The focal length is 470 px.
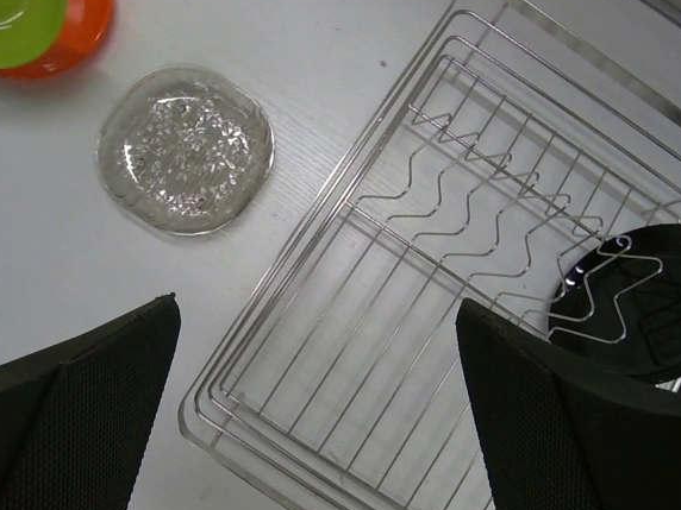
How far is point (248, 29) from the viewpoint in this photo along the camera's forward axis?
44.2 centimetres

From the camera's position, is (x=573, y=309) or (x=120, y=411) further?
(x=573, y=309)

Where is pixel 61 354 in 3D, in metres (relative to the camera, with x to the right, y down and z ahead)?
(-0.057, 0.020, 0.093)

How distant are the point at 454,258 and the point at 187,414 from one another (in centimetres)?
28.0

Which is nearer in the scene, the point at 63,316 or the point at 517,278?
the point at 63,316

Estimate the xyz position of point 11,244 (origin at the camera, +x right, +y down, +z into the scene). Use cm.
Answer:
(-29.1, -0.9, 40.4)

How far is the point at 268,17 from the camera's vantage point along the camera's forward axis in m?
0.45

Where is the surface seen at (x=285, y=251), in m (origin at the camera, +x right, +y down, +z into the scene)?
(-0.051, -0.003, 0.428)

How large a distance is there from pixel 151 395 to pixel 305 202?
32.0 cm

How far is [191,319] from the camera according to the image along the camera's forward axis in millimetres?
414

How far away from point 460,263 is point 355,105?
0.593 feet

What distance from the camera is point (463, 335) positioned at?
0.14m

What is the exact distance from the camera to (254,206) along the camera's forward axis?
0.43 meters

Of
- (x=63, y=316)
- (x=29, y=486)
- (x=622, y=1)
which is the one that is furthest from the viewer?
(x=622, y=1)

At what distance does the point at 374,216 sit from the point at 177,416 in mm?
251

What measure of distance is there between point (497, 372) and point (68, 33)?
473 millimetres

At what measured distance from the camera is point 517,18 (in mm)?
470

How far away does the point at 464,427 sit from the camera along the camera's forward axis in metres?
0.43

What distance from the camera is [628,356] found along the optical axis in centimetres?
35.2

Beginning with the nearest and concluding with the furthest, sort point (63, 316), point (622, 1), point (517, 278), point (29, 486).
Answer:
point (29, 486) → point (63, 316) → point (517, 278) → point (622, 1)

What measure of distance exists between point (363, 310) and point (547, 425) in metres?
0.34

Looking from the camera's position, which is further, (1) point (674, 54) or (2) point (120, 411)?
(1) point (674, 54)

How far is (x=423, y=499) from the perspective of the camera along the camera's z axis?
41.7cm
